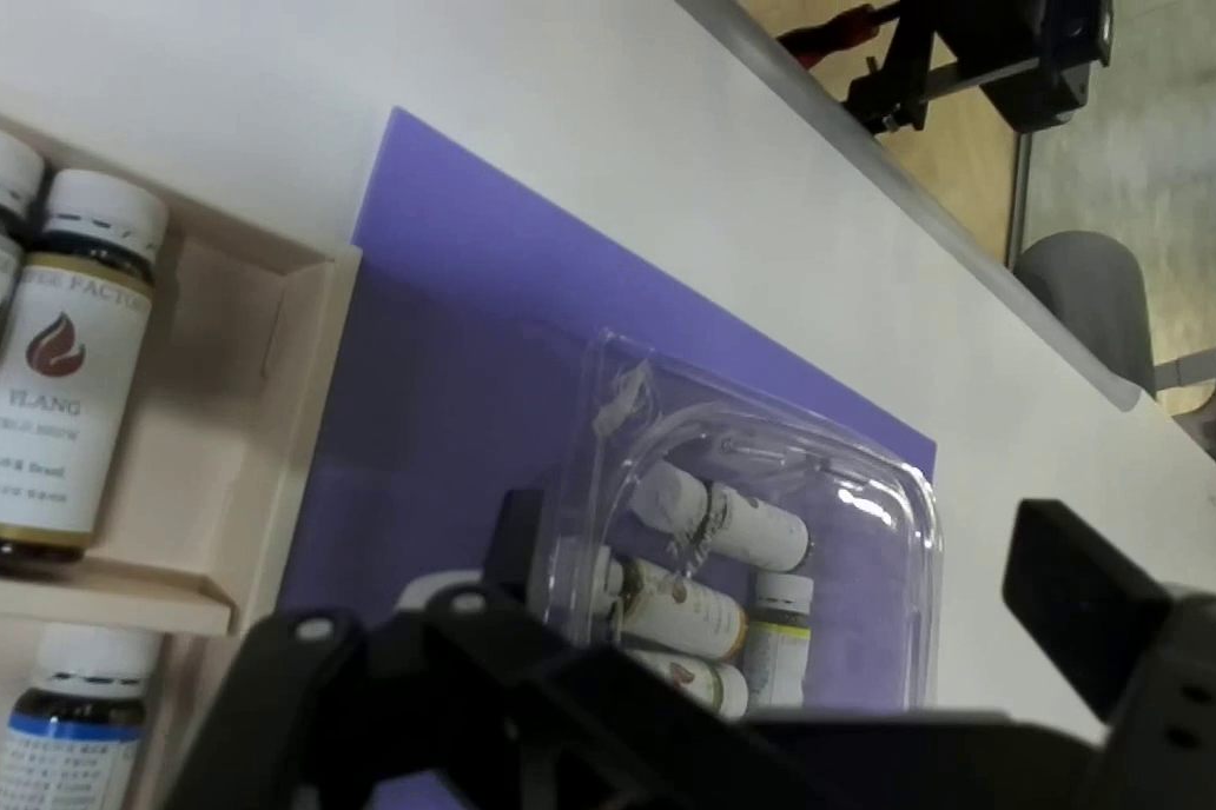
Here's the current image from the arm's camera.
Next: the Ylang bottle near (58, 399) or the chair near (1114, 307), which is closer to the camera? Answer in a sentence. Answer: That's the Ylang bottle.
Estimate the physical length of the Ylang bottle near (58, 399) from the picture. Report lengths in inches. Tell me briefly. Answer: Somewhere around 3.0 inches.
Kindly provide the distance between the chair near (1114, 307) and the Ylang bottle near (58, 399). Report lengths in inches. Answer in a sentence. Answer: It comes to 67.5 inches.
